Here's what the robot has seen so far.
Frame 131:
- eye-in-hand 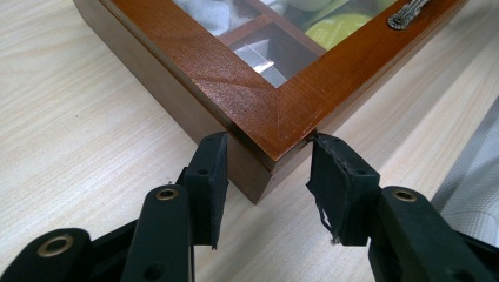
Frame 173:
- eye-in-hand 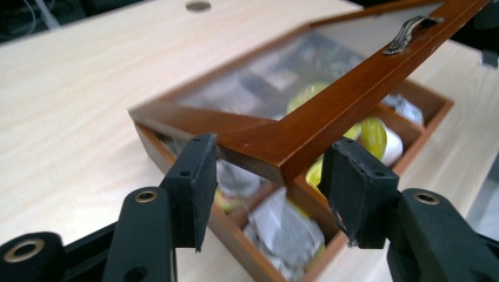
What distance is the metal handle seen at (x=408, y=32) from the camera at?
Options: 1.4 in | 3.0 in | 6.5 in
6.5 in
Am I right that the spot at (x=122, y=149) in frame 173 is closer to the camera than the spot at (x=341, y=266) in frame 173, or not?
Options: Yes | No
No
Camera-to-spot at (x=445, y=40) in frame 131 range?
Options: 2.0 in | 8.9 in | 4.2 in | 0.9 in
8.9 in
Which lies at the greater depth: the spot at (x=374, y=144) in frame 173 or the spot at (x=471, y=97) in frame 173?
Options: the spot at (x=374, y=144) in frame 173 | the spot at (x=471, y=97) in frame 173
the spot at (x=471, y=97) in frame 173
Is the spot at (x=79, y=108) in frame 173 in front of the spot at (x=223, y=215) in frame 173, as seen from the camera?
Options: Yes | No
No
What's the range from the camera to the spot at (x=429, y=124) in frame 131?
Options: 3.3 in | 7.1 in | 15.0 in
7.1 in
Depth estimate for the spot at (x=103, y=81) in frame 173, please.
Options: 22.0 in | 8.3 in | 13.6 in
13.6 in
